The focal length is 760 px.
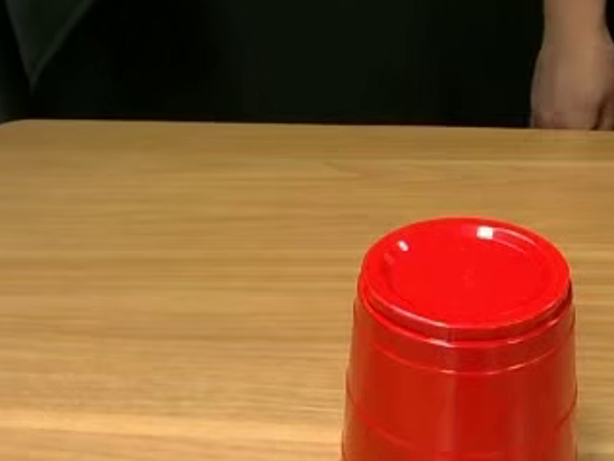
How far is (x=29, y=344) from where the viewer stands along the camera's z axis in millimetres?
395

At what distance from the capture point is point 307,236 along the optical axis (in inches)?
18.51

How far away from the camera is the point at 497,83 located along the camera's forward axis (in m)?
0.651

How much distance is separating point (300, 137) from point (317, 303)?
0.765 feet

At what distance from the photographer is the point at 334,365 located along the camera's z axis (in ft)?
1.181

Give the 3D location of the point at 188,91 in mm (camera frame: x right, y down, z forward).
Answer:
(-103, -123, 698)

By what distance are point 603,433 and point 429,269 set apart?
0.464 feet

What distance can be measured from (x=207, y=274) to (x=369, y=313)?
0.773 ft

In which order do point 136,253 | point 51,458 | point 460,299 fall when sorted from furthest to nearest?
1. point 136,253
2. point 51,458
3. point 460,299

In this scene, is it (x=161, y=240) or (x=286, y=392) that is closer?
(x=286, y=392)

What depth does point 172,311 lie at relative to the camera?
41.1cm

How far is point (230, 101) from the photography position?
697mm

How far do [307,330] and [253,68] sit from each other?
355 mm

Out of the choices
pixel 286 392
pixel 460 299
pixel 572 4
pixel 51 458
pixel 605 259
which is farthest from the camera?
pixel 572 4

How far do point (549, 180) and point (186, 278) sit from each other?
0.256 meters

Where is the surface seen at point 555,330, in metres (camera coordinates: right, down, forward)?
(0.071, 0.029, 0.210)

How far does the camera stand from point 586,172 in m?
0.523

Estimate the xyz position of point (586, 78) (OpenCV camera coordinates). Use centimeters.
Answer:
(22.7, -12.5, 59.7)

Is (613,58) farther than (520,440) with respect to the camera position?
Yes

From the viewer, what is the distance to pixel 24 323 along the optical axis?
41.1cm

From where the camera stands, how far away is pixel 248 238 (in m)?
0.473

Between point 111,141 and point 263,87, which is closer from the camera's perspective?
point 111,141
